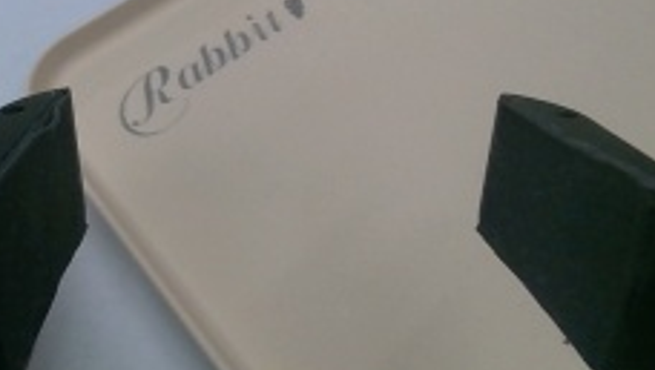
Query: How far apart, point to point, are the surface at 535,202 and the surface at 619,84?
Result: Roughly 174 mm.
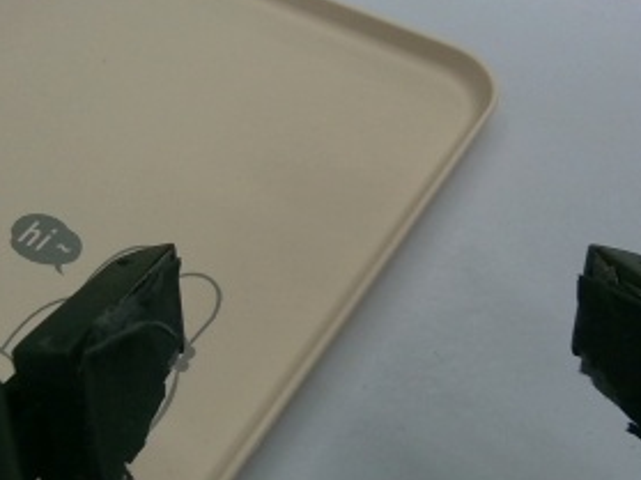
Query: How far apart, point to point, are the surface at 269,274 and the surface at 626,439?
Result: Roughly 126 mm.
